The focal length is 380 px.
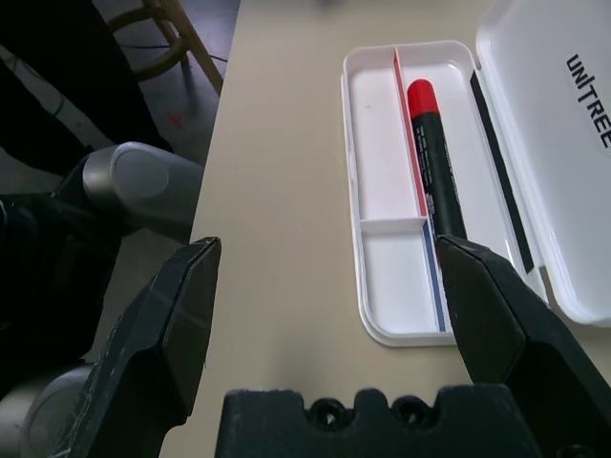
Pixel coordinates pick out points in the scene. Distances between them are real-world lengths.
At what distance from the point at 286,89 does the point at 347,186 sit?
9.5 cm

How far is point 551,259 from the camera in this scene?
0.18 m

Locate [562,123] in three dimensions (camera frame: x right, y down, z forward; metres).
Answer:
(0.131, -0.052, 0.184)

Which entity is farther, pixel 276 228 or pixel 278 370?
pixel 276 228

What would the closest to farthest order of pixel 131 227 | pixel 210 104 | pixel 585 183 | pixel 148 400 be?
pixel 148 400 → pixel 585 183 → pixel 131 227 → pixel 210 104

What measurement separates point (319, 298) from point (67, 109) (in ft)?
4.98

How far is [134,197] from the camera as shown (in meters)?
0.39

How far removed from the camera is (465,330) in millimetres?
101

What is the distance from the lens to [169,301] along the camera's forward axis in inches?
3.33

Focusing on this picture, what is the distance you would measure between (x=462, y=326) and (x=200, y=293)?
73 mm

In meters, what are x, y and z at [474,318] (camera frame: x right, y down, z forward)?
(0.046, 0.024, 0.097)

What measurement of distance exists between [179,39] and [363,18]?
91.6 cm

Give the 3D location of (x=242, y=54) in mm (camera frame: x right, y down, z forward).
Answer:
(-45, -138, 297)

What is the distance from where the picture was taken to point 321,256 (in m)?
0.21

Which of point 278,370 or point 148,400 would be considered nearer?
point 148,400

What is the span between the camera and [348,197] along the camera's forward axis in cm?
22.8

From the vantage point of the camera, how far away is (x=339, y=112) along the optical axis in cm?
25.9

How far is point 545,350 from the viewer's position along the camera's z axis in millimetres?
75

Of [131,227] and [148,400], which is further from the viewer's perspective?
[131,227]

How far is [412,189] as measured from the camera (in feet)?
0.72

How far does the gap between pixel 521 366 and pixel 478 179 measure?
162mm

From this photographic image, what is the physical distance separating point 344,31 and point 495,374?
28.2 cm

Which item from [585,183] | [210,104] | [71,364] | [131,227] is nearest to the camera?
[585,183]
